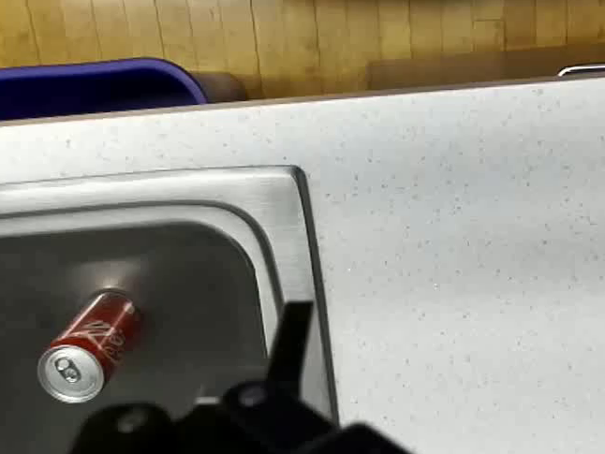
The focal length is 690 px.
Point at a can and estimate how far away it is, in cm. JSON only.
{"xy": [84, 353], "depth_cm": 55.8}
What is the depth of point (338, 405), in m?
0.551
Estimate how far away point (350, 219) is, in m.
0.495
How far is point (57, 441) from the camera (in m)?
0.690
